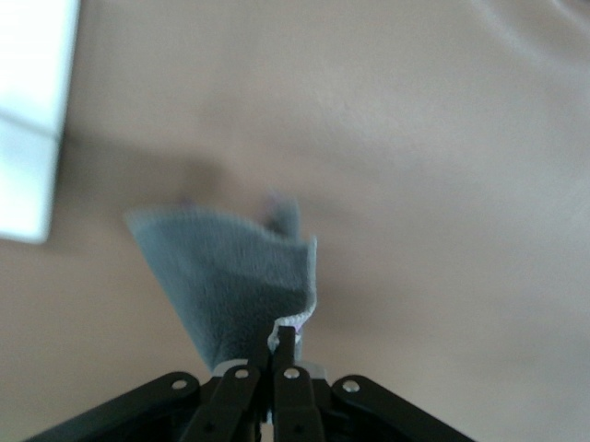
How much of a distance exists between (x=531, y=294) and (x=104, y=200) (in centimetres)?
66.3

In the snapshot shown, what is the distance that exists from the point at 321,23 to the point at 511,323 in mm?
585

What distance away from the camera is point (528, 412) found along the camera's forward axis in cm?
77.5

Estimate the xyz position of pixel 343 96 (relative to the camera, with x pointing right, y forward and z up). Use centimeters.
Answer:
(4.9, 38.6, 13.9)

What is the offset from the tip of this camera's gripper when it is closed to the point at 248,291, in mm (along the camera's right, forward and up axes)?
(-14, 13, 29)

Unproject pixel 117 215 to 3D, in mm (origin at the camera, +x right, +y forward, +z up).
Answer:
(-189, 373, 10)

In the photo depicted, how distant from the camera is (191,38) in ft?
1.068

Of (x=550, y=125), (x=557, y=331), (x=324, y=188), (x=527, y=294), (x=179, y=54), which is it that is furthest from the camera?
(x=557, y=331)

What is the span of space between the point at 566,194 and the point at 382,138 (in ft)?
1.095

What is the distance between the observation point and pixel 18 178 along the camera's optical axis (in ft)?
1.061

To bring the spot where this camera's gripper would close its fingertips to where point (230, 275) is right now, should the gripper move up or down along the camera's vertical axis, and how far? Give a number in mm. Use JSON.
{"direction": "up", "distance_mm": 36}

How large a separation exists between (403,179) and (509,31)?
0.663 feet

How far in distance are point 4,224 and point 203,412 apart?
0.351m

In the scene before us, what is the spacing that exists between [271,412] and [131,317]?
0.363 m

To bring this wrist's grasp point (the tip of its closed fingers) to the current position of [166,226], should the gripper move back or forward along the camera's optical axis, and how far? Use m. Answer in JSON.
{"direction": "forward", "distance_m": 0.054}

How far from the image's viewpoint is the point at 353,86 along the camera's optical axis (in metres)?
0.384

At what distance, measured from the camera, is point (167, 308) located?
434mm

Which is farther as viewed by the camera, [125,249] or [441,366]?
[441,366]

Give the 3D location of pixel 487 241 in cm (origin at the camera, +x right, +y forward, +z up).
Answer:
(28.2, 53.0, -2.5)

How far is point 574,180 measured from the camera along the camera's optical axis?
0.527m

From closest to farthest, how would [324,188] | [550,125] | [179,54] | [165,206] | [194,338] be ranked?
[194,338] < [179,54] < [165,206] < [324,188] < [550,125]

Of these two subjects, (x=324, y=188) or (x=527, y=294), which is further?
(x=527, y=294)

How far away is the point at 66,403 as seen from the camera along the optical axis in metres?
0.451

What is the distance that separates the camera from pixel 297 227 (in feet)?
1.428

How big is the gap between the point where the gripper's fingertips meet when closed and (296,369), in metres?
0.045

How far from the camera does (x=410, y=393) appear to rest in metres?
0.630
